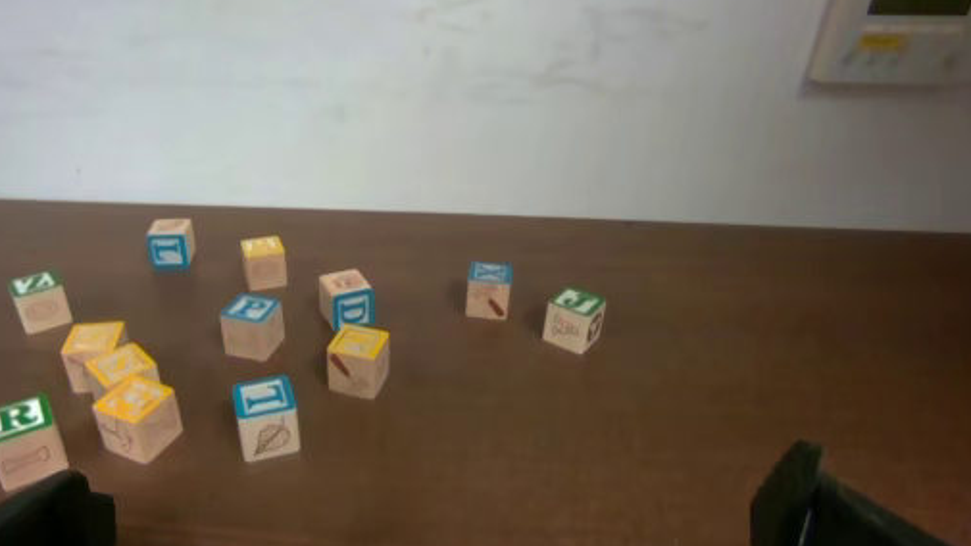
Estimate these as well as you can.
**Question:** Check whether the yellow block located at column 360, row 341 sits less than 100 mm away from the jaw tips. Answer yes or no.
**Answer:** no

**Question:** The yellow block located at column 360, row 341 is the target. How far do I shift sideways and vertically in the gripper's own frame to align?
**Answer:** 26 mm to the left, then 117 mm down

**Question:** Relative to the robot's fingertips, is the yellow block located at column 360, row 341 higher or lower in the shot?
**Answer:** higher

